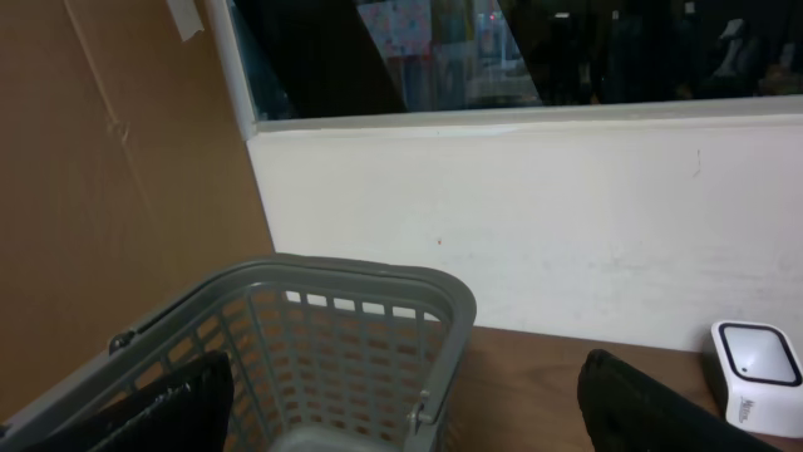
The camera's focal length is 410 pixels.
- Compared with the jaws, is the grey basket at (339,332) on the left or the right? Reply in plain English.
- Hmm, left.
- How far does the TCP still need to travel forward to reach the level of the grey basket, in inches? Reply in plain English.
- It's 10.9 inches.
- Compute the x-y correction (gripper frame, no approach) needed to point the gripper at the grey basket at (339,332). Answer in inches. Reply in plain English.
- Shift 2.8 inches left and 8.9 inches down.
